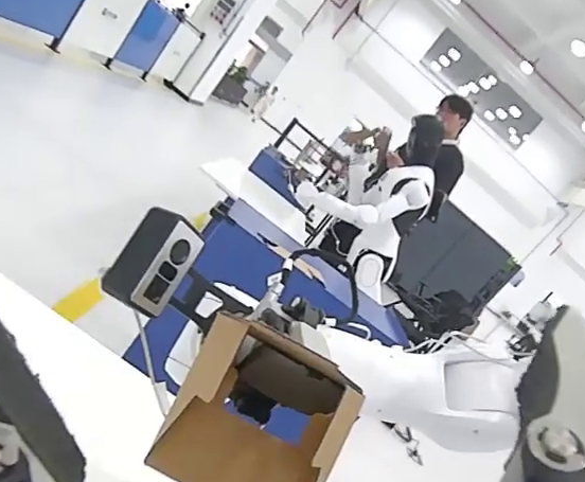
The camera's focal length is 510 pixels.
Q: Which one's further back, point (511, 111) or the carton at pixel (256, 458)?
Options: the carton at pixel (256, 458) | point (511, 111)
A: point (511, 111)
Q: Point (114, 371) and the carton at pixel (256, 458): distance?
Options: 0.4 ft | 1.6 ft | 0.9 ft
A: 1.6 ft
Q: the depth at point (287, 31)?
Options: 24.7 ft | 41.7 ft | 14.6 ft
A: 24.7 ft
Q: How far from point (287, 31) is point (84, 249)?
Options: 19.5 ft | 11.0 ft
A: 19.5 ft
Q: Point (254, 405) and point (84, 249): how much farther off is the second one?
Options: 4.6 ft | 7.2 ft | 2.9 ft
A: 7.2 ft
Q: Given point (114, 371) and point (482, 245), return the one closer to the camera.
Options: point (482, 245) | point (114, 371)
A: point (114, 371)
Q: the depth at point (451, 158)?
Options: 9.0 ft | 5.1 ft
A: 9.0 ft
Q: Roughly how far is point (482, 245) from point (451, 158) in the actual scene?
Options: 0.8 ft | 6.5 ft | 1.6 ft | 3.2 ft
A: 6.5 ft
